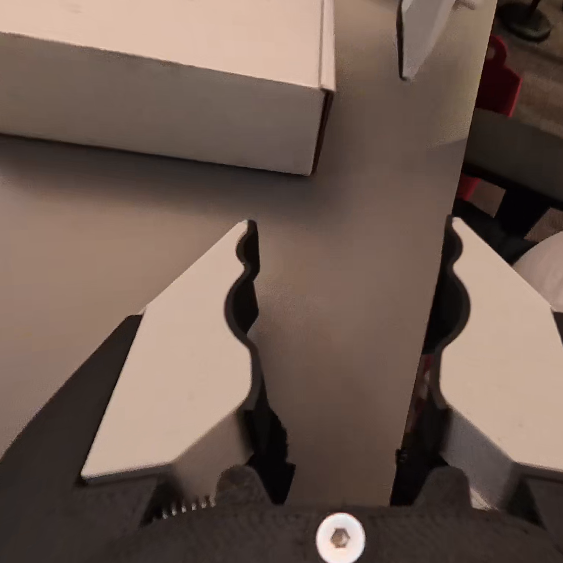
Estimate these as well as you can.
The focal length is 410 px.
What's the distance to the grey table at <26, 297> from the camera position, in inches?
I'd say 7 inches.
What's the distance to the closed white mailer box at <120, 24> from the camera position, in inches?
I'd say 6 inches.
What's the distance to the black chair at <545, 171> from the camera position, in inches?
I'd say 15 inches.
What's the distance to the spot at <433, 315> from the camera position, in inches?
I'd say 7 inches.
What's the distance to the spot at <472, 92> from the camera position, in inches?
I'd say 10 inches.
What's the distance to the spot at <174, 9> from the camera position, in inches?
I'd say 7 inches.
